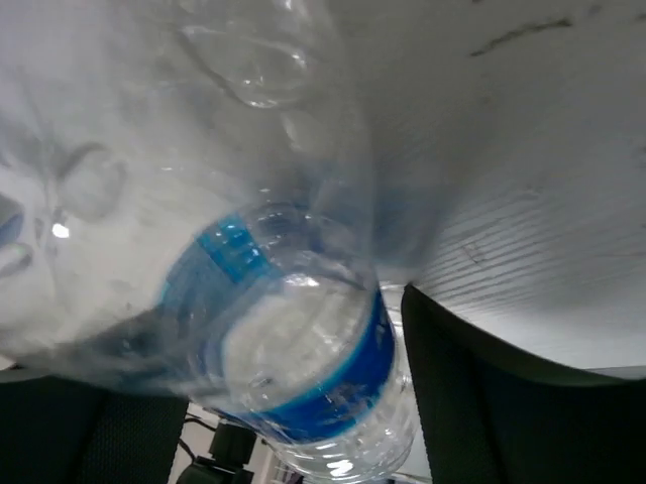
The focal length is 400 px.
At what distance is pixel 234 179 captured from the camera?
11.7 centimetres

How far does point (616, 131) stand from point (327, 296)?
84mm

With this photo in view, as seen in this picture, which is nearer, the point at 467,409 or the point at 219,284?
the point at 467,409

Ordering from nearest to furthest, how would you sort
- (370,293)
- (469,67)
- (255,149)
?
1. (469,67)
2. (255,149)
3. (370,293)

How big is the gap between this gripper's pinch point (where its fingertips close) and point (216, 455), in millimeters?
510

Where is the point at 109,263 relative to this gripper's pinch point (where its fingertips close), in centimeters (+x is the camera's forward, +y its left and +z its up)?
(3.4, 9.4, 0.9)

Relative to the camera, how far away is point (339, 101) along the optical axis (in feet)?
0.29

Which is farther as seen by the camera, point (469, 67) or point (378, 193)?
point (378, 193)

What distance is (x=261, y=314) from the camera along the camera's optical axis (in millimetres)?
122

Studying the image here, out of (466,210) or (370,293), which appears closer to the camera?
(466,210)

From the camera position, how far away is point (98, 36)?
0.09m

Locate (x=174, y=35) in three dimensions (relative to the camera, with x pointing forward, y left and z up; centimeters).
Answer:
(8.4, 3.2, 4.6)

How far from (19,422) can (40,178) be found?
12.2 centimetres

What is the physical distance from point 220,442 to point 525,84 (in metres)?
0.60

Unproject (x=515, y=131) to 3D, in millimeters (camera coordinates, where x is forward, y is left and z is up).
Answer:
(83, -40, 25)

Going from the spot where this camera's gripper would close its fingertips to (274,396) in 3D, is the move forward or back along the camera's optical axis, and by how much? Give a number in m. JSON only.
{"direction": "back", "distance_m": 0.033}

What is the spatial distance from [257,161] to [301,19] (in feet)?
0.14

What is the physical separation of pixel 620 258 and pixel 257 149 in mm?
103

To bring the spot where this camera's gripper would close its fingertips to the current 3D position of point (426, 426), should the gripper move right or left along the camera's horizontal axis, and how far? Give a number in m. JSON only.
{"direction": "right", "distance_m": 0.037}

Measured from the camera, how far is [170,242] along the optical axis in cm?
16.0

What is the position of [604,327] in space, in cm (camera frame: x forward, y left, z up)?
(13.7, -9.8, -2.8)

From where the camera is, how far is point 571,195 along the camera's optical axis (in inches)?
3.65

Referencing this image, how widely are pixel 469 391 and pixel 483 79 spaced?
62 millimetres

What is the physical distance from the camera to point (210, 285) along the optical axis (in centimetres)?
11.3

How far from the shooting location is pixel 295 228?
12.1 centimetres

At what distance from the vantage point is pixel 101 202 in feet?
0.49

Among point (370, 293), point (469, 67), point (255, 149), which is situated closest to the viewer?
point (469, 67)
